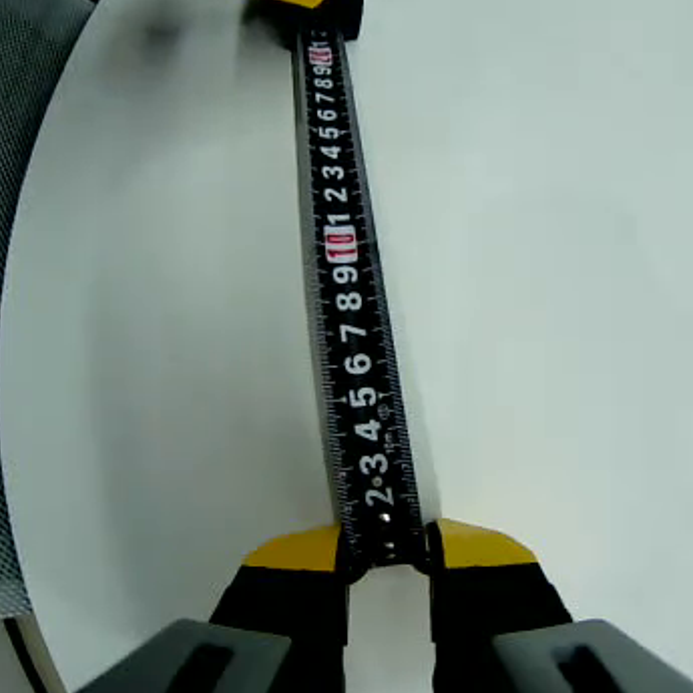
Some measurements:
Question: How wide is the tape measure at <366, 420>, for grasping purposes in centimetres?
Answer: 2.3 cm

